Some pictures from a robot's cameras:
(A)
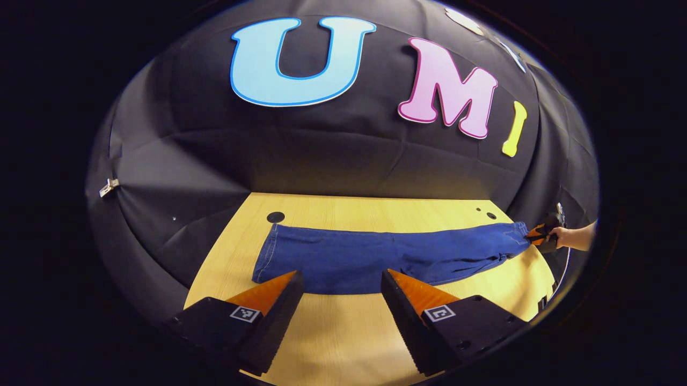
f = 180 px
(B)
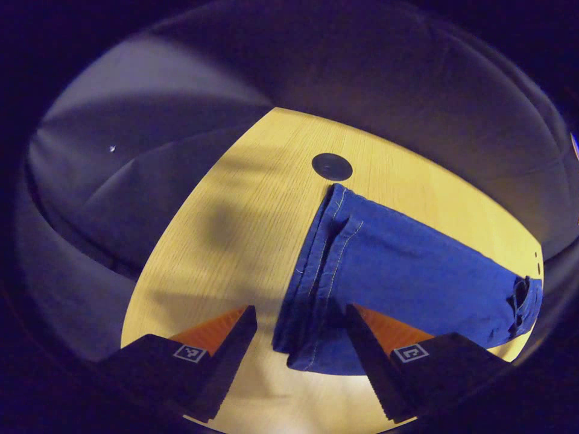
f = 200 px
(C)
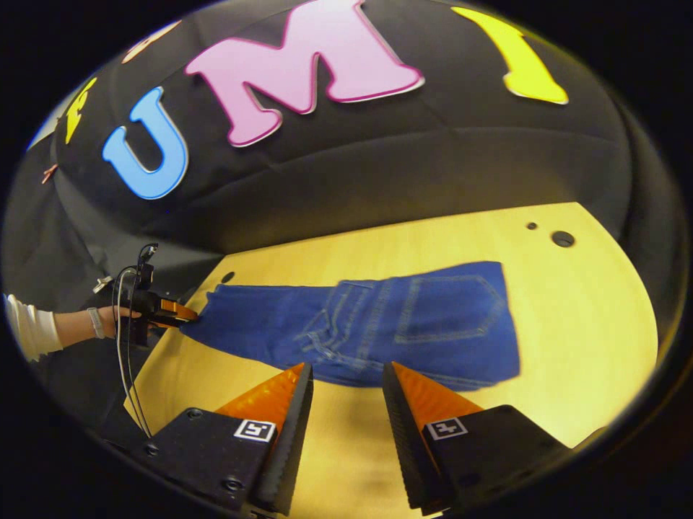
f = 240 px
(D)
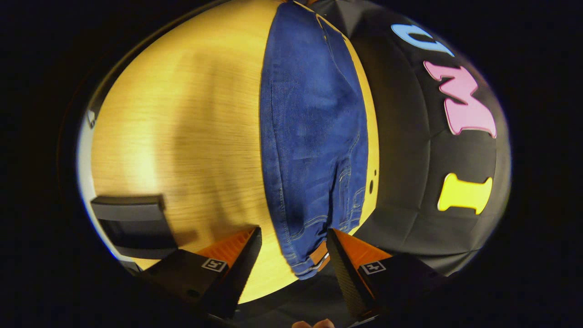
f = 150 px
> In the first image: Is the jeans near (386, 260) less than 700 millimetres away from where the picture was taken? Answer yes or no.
Yes.
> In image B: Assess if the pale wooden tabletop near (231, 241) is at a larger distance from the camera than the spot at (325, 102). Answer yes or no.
No.
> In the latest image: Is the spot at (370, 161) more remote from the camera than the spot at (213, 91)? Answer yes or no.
Yes.
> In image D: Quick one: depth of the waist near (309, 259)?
168 millimetres.
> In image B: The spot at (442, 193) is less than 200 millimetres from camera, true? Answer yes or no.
No.
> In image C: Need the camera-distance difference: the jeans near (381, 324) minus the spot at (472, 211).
-161 millimetres.
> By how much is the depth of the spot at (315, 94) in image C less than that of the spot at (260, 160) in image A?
151 millimetres.
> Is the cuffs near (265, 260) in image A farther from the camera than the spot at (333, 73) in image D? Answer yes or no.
Yes.
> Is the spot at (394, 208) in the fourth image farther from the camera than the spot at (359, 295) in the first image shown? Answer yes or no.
Yes.
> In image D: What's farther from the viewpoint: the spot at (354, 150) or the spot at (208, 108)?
The spot at (354, 150).
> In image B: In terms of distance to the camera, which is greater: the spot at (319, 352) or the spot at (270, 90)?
The spot at (270, 90).
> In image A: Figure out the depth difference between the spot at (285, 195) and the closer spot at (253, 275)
285 millimetres.
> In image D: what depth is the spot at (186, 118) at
80 millimetres.
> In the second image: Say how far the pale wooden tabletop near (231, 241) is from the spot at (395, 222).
185 millimetres.
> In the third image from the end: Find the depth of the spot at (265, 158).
242 millimetres.
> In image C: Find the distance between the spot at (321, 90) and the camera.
284 millimetres.
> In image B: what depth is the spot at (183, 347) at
68 millimetres.
